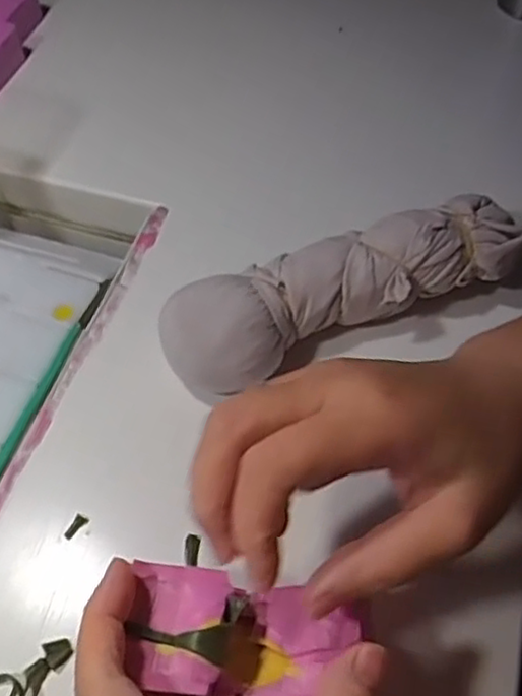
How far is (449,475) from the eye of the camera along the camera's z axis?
232 mm

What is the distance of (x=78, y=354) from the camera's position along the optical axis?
1.299ft

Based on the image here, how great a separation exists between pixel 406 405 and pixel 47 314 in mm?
246

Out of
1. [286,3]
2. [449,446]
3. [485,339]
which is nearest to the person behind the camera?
[449,446]

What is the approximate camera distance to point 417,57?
700 millimetres

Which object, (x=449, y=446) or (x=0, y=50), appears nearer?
(x=449, y=446)

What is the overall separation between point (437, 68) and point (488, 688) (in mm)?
608

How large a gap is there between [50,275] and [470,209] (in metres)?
0.25

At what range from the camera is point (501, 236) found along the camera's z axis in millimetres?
381

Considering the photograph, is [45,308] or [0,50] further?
[0,50]

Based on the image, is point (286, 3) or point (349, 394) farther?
point (286, 3)

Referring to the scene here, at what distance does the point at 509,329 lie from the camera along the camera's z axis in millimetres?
305

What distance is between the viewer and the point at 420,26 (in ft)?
2.16

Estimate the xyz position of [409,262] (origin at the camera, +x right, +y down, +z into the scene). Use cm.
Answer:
(8.2, -4.7, 37.4)

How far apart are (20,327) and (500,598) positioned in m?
0.29

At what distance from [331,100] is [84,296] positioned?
478 millimetres

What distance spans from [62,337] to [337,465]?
225mm

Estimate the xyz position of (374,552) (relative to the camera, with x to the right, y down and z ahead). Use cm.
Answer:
(3.8, 6.9, 23.4)

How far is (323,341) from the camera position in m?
0.40

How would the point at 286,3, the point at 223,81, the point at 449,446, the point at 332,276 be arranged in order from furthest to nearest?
the point at 223,81 → the point at 286,3 → the point at 332,276 → the point at 449,446

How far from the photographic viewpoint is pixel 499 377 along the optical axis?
0.27m

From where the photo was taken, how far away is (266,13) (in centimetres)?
68.0

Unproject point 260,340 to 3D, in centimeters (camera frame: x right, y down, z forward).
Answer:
(0.0, -0.4, 35.1)
